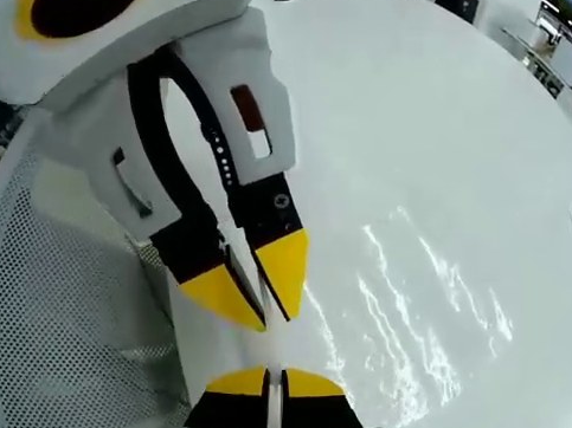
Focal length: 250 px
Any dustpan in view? no
